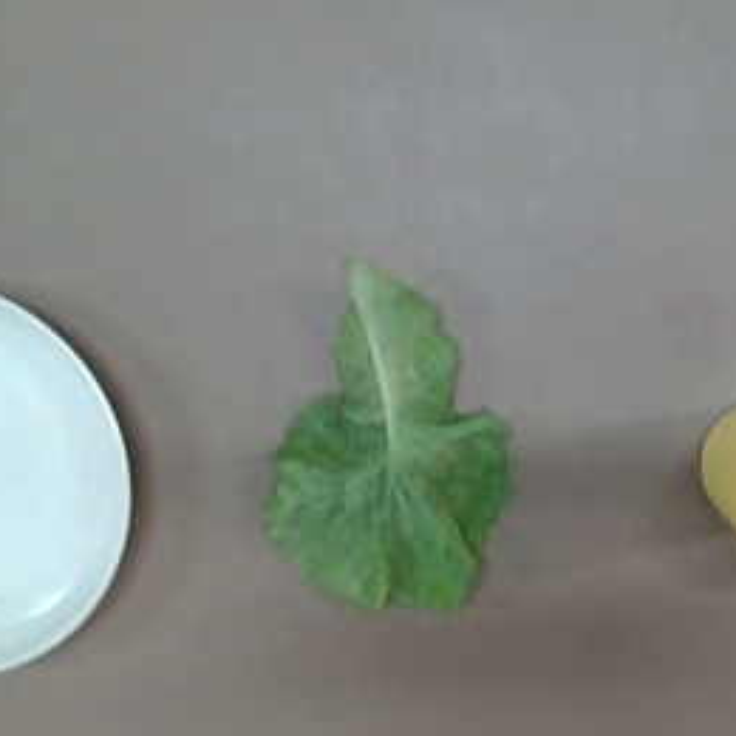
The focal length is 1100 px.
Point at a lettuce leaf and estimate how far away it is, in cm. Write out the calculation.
Position in the image: (392, 460)
Endpoints: (343, 598), (447, 335)
Size in the image = √((447 - 343)² + (598 - 335)²) = 283 px
Physical size ≈ 14.2 cm
Distance = focal length × physical size / size in the image = 1100 × 14.2 / 283 = 55.2 cm
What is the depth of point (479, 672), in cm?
56.5
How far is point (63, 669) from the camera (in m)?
0.572
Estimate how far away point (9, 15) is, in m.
0.518
